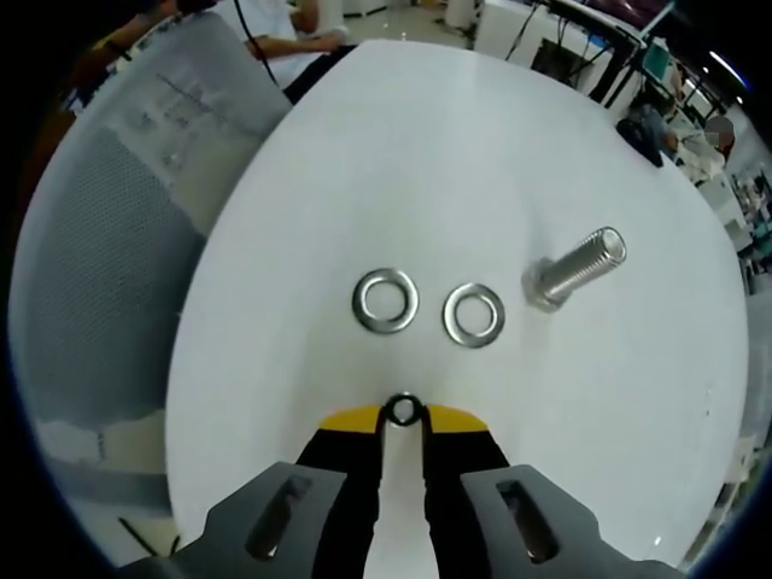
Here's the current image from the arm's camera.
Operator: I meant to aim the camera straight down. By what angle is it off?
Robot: roughly 17 deg
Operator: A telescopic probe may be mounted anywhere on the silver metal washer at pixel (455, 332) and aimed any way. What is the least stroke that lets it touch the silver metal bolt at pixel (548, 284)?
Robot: roughly 1.8 cm
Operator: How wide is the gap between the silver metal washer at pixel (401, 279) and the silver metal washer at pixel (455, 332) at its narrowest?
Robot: roughly 1.3 cm
